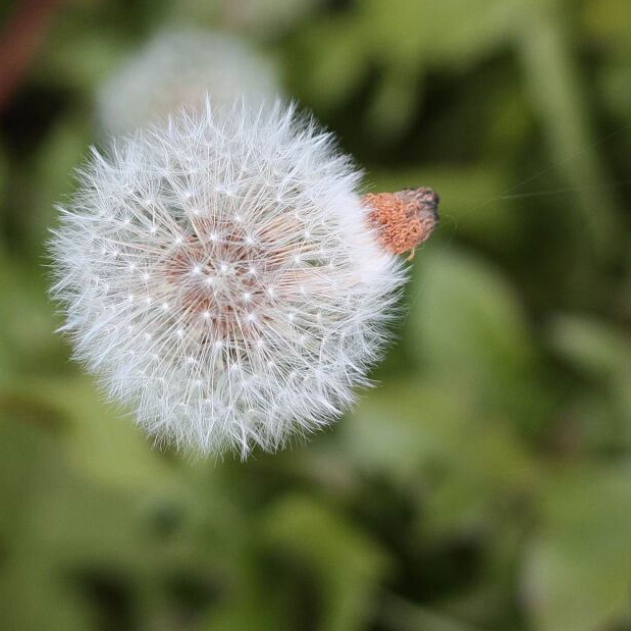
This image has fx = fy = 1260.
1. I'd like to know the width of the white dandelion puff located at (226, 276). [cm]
3.8 cm.
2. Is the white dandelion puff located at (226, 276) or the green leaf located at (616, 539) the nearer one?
The white dandelion puff.
